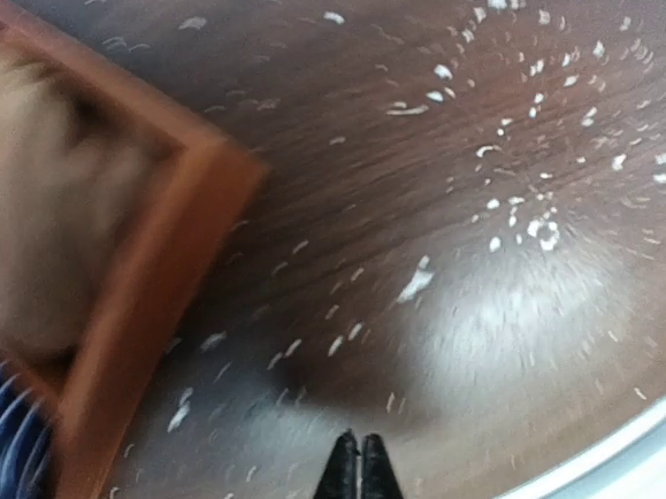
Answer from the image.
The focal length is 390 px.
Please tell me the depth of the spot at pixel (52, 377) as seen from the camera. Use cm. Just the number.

8.7

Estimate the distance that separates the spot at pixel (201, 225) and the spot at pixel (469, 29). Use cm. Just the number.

11.0

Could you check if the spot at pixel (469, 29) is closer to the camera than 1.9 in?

No

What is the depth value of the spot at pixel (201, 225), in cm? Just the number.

10.0

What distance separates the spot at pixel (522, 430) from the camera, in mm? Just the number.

124

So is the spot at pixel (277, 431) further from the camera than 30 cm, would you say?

No

